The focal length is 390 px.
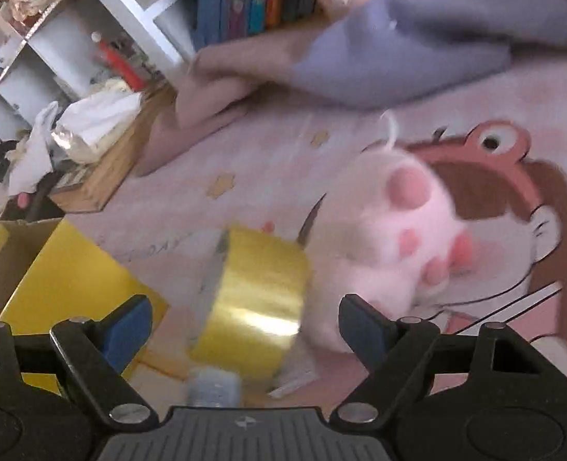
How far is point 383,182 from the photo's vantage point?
173 millimetres

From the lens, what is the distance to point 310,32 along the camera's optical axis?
365mm

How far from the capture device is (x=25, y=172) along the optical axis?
0.698 metres

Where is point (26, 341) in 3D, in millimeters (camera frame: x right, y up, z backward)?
(-62, -28, -76)

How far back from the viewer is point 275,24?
49.1 centimetres

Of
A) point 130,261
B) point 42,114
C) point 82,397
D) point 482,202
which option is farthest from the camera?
point 42,114

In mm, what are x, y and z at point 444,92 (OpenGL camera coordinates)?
(143, 117, -301)

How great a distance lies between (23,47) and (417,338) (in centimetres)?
102.6

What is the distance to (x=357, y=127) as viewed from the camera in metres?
0.334

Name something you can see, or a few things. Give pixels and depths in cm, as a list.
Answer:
- pink plush paw (402, 237): 17.2 cm

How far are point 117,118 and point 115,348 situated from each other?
0.426 m

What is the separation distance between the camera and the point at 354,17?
307 millimetres

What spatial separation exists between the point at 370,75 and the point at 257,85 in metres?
0.152

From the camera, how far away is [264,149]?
0.390 m

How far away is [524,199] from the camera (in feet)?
0.680

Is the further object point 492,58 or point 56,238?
point 492,58

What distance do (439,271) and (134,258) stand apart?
0.315 metres

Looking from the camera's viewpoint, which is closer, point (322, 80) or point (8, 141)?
point (322, 80)
